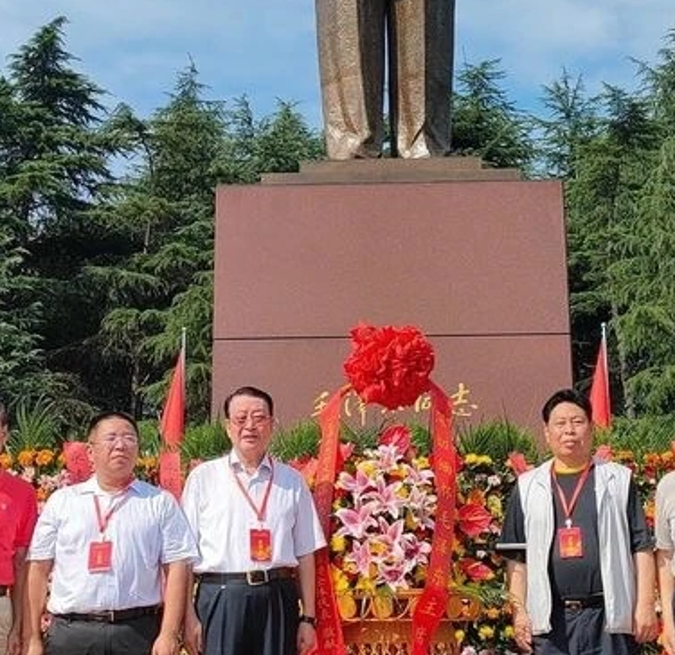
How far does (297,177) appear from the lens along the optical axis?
244 inches

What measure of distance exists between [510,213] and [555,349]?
2.28ft

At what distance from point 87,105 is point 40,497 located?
21.0m

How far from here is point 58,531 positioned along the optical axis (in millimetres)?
3992

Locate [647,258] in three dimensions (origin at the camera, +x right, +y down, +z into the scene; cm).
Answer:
(547, -123, 2234)

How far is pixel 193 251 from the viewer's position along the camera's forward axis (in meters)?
24.0

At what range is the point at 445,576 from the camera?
4110 millimetres

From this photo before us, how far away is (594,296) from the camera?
23281mm

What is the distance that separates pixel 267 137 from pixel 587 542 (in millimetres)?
23145

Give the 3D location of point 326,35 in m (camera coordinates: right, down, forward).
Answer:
(-0.06, -1.55, 6.68)

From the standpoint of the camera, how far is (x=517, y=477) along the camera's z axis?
15.5ft

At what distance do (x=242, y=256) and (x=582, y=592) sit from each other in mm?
2562

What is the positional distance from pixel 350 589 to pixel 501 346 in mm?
1957

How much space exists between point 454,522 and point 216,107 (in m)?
23.7

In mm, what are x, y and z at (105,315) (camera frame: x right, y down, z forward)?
(-4255, -228, 23513)

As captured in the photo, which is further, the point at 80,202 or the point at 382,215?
the point at 80,202

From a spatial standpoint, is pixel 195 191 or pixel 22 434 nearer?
pixel 22 434

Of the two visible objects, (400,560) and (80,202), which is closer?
(400,560)

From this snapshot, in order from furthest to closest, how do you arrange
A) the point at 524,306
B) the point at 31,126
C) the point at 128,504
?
the point at 31,126, the point at 524,306, the point at 128,504

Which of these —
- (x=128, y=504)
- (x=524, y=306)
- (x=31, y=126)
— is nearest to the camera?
(x=128, y=504)

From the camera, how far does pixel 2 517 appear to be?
158 inches

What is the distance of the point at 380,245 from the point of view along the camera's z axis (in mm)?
6024

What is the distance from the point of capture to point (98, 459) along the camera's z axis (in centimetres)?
406
